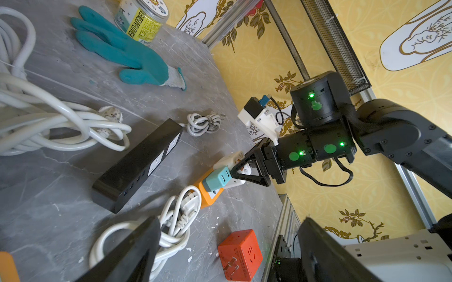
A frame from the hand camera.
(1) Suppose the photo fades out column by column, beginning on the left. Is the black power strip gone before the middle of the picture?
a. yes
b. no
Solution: a
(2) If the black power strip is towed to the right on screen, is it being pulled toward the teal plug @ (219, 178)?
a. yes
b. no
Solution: a
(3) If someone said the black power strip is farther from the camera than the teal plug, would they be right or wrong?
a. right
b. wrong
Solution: b
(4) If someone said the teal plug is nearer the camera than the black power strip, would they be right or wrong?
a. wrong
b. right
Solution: a
